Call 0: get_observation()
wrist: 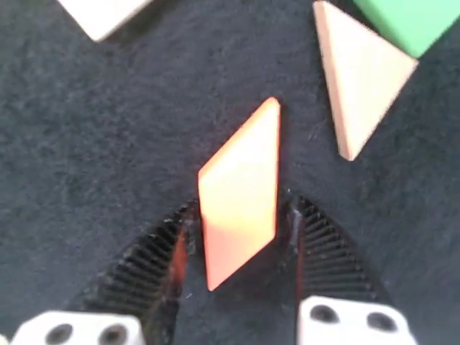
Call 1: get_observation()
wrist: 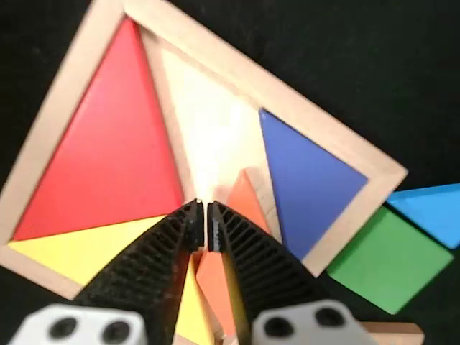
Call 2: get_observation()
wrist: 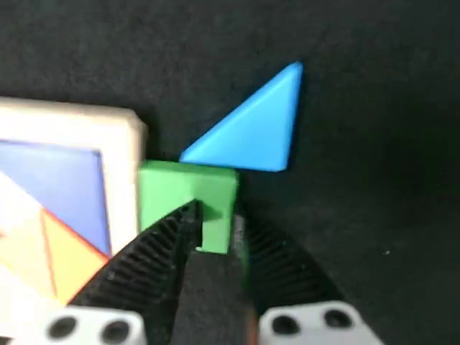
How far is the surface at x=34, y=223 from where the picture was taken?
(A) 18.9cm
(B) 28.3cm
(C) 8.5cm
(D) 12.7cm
(D)
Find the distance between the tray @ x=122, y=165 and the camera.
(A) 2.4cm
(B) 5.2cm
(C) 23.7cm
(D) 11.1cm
(D)
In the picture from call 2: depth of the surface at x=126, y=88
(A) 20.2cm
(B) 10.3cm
(B)
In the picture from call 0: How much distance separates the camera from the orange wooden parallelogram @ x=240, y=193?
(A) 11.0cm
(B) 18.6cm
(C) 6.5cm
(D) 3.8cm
(A)
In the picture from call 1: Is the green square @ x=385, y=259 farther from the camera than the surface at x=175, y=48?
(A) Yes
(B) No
(A)
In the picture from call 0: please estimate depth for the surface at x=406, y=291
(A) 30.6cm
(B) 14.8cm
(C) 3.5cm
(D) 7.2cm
(B)
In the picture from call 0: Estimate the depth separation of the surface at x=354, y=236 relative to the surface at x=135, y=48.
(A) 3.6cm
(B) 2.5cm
(A)
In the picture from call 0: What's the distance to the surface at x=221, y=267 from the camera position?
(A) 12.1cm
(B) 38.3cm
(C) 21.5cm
(A)
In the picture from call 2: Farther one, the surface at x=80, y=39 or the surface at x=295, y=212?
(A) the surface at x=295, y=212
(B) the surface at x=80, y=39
(A)
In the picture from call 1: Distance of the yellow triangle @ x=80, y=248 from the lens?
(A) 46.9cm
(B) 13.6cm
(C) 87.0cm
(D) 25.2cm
(B)
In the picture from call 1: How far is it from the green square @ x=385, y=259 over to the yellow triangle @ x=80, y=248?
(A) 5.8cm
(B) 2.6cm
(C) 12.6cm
(C)
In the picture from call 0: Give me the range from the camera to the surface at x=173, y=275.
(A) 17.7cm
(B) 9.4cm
(B)
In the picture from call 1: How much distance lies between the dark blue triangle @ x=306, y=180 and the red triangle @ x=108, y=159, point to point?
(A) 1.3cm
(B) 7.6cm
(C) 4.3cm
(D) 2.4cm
(B)
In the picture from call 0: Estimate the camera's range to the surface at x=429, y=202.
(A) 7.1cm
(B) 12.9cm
(B)
